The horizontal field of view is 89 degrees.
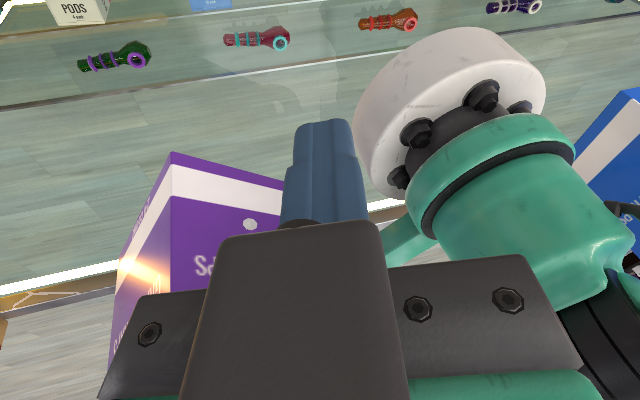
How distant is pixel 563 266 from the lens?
16.1 cm

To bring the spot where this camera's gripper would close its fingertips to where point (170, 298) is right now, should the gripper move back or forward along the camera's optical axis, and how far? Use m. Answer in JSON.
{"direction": "back", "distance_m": 0.059}

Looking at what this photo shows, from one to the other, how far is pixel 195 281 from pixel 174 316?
141mm

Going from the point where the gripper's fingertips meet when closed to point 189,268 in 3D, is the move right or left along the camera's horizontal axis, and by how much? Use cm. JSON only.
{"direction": "left", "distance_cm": 8.1}

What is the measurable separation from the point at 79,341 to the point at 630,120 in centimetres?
371.5

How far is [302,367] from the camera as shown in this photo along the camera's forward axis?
0.035 metres

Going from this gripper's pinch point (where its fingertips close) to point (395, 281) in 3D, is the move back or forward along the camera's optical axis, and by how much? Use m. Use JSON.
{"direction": "back", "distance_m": 0.066}

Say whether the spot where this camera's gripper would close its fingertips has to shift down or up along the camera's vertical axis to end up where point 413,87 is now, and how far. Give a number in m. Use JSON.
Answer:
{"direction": "up", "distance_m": 0.051}

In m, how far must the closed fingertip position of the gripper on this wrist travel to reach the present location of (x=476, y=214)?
0.114

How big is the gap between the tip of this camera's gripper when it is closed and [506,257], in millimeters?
81

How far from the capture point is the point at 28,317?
230.3cm

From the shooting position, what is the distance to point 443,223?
0.694ft

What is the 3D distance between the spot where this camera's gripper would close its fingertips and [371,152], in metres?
0.124

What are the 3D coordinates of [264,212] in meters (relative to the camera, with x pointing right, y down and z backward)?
(-0.045, 0.010, -0.266)

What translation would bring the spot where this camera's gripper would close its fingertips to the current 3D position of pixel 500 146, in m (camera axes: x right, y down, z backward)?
(0.101, -0.008, -0.060)

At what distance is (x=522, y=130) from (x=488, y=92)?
0.124 feet

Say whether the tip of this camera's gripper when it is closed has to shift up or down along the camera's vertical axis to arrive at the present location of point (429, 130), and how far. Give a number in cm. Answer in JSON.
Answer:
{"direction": "up", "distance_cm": 2.5}

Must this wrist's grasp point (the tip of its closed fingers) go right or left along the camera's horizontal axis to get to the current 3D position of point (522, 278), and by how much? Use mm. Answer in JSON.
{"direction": "right", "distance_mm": 32}

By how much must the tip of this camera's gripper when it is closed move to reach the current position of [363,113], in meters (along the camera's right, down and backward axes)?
(0.031, -0.043, -0.124)

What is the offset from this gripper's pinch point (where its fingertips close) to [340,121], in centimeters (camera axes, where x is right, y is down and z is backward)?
(0.5, -0.5, 1.0)
